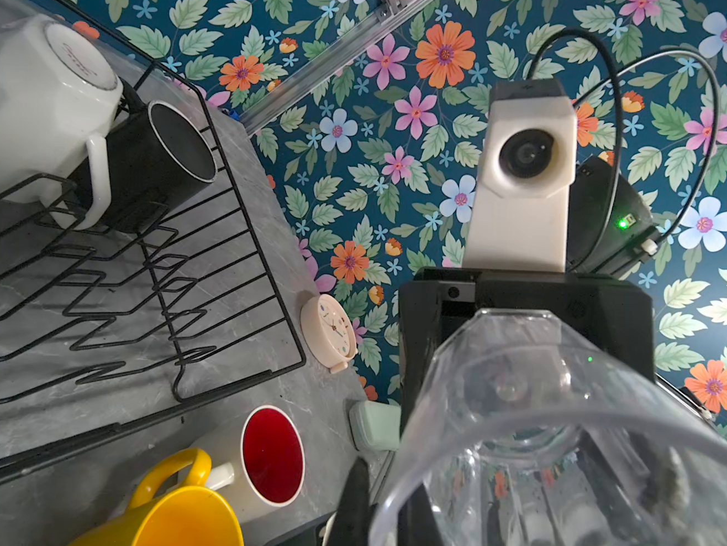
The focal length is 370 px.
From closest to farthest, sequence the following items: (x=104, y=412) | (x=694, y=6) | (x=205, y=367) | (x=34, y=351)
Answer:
1. (x=34, y=351)
2. (x=104, y=412)
3. (x=205, y=367)
4. (x=694, y=6)

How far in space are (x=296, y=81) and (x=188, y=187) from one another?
54.9 centimetres

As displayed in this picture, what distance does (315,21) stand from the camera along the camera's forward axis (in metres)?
0.710

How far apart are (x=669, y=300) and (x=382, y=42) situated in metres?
0.735

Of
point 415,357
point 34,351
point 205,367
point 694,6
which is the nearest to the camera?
point 415,357

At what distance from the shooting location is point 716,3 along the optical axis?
599 mm

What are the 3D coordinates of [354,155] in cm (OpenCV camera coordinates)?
(-1.8, -23.9, 81.2)

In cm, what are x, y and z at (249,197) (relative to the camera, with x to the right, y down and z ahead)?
(-20.5, -12.8, 69.0)

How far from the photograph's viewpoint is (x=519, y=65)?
701mm

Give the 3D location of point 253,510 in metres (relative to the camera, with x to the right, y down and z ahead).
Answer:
(-0.090, 0.184, 0.313)

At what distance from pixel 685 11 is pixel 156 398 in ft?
3.161

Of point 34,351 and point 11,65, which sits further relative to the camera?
point 34,351

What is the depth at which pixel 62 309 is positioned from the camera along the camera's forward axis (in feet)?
1.074

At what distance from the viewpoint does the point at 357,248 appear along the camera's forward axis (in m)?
0.820

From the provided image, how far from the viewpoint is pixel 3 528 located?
23.9cm

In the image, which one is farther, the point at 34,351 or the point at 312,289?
the point at 312,289

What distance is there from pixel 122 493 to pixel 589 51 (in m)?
0.893

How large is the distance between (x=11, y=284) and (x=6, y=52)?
0.515 feet

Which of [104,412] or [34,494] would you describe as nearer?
[34,494]

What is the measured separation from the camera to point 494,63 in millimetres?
715

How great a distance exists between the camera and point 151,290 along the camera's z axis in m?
0.414

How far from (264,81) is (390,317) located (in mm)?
532

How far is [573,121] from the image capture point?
139 millimetres
